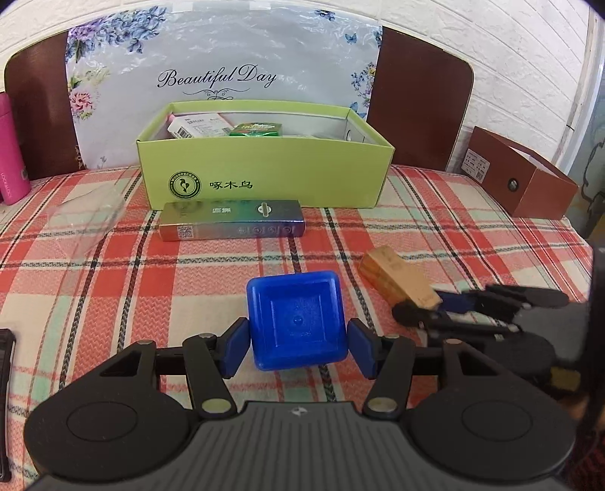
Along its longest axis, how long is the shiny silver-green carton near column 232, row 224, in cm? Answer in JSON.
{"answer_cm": 14.1}
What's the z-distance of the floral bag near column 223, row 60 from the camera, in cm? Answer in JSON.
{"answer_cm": 30.7}
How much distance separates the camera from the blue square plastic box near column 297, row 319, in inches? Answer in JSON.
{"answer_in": 5.7}
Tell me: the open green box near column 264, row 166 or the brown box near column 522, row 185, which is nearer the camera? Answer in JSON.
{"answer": "open green box"}
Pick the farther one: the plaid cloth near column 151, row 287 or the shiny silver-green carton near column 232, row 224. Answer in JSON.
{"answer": "shiny silver-green carton"}
